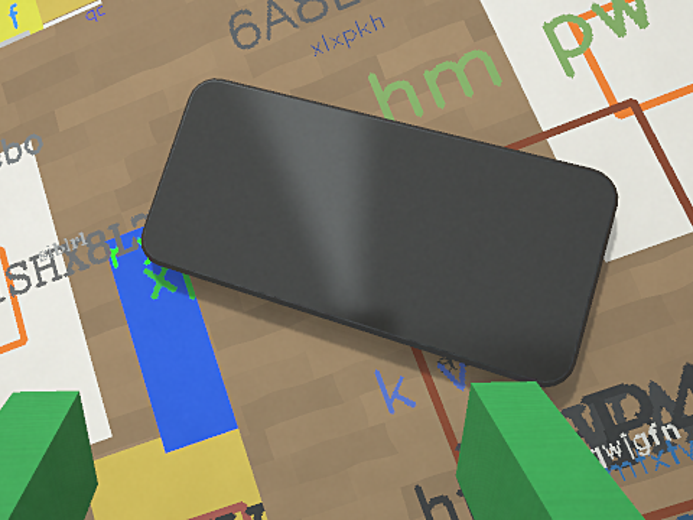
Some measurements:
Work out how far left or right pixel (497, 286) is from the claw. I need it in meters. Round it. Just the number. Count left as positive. -0.07
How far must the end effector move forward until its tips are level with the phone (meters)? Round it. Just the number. 0.07
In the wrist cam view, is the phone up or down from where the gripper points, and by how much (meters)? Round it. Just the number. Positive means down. -0.02
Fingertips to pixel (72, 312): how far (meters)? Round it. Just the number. 0.11
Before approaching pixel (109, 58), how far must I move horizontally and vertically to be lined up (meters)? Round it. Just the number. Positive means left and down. +0.06, -0.07
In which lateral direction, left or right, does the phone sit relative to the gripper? right
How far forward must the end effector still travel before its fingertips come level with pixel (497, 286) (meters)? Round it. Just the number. 0.06
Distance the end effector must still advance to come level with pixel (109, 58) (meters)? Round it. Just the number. 0.13
